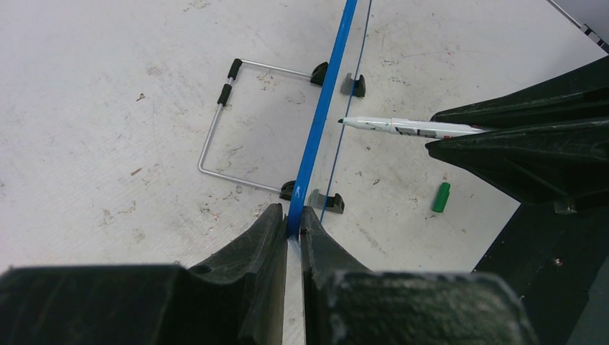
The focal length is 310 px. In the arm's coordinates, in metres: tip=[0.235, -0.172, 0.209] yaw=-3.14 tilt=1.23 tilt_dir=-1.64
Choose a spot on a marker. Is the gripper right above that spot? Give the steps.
Marker: pixel (396, 126)
Spot straight below the gripper: (292, 211)
Offset right in the image: about 0.064 m
Offset up in the image: about 0.058 m
Image right, in the arm's axes = (cos(yaw), sin(yaw)) = (cos(-3.14), sin(-3.14)) = (-1.000, -0.002)
Image up, in the arm's axes = (-sin(yaw), cos(yaw)) = (0.002, -1.000)
Move = offset right * image right + offset up * image up = 0.064 * (-1.000, -0.002) + 0.058 * (0.002, -1.000) = (-0.064, -0.058) m
Goal = tip + move = (0.235, -0.172) + (-0.064, -0.058) = (0.171, -0.230) m
Distance to move = sqrt((-0.064)^2 + (-0.058)^2) = 0.086 m
Lined up (within 0.02 m)? 0.086 >= 0.02, so no
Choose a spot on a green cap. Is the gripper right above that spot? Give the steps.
Green cap: pixel (442, 194)
Spot straight below the gripper: (292, 211)
Offset right in the image: about 0.220 m
Offset up in the image: about 0.077 m
Image right, in the arm's axes = (cos(yaw), sin(yaw)) = (cos(-3.14), sin(-3.14)) = (-1.000, -0.002)
Image up, in the arm's axes = (-sin(yaw), cos(yaw)) = (0.002, -1.000)
Move = offset right * image right + offset up * image up = 0.220 * (-1.000, -0.002) + 0.077 * (0.002, -1.000) = (-0.220, -0.077) m
Goal = tip + move = (0.235, -0.172) + (-0.220, -0.077) = (0.015, -0.249) m
Distance to move = sqrt((-0.220)^2 + (-0.077)^2) = 0.233 m
Lined up (within 0.02 m)? 0.233 >= 0.02, so no
